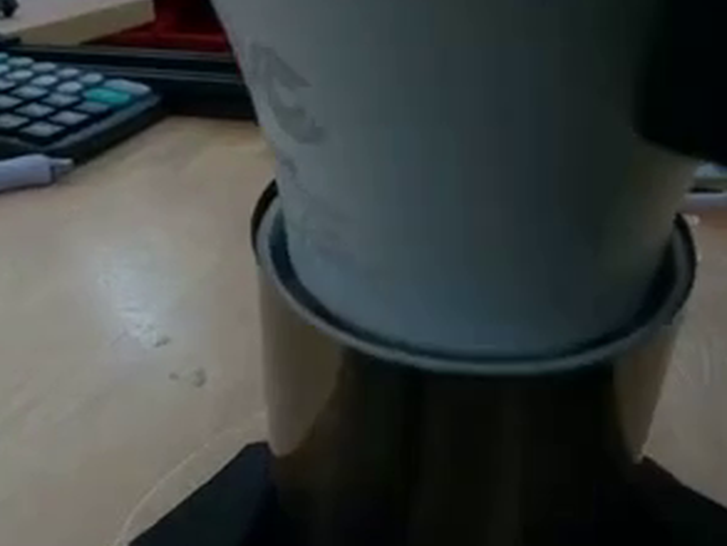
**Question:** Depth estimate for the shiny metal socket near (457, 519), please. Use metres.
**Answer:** approximately 0.076 metres

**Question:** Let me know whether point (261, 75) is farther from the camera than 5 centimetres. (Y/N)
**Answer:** Y

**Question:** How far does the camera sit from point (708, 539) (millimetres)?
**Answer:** approximately 74 millimetres

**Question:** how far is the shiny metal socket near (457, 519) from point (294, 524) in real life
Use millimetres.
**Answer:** approximately 22 millimetres

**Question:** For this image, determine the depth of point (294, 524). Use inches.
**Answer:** approximately 3.5 inches

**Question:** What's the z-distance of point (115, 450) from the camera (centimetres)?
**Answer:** approximately 17.5 centimetres

